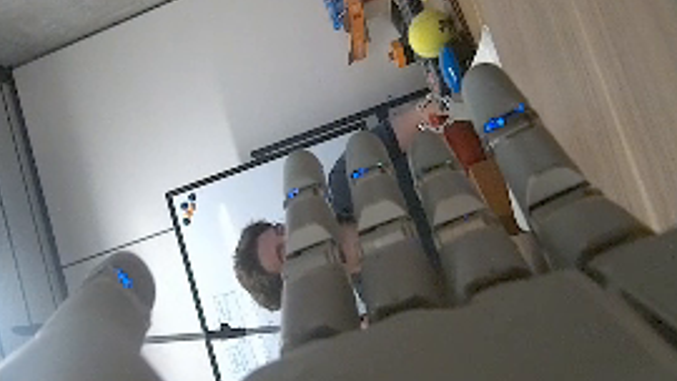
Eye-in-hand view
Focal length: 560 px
(1) Tell me the distance from the viewpoint to the point at (206, 312).
Solution: 2.00 metres.
(2) Tell me the distance from the viewpoint to the point at (344, 131).
Solution: 1.99 metres.
(3) Tell me the distance from the viewpoint to the point at (613, 58).
Solution: 0.31 metres.
(4) Tell me the distance from the viewpoint to the point at (3, 274).
Solution: 1.94 metres.
(5) Tell me the distance from the viewpoint to the point at (272, 166).
Solution: 2.00 metres.
